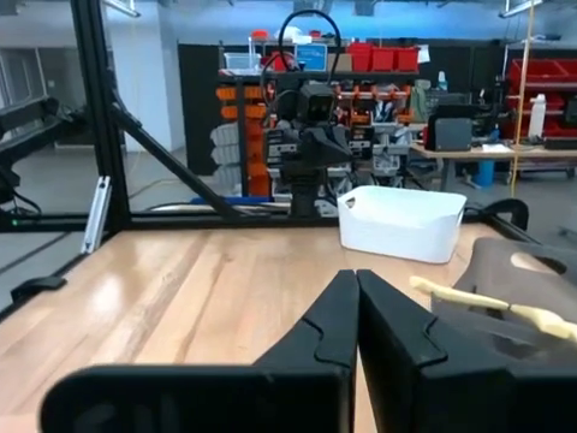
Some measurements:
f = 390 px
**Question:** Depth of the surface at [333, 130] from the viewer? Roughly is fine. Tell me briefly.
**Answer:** 57 centimeters.

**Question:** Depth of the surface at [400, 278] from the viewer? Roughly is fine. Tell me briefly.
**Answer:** 54 centimeters.

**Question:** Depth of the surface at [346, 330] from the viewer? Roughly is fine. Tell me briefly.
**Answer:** 7 centimeters.

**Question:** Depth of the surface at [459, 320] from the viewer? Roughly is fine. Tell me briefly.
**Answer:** 31 centimeters.

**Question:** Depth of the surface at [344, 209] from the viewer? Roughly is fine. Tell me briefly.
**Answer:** 63 centimeters.

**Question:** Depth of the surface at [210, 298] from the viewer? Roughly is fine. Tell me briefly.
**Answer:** 50 centimeters.

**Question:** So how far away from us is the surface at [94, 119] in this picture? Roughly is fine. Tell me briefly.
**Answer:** It's roughly 71 centimeters from the lens.

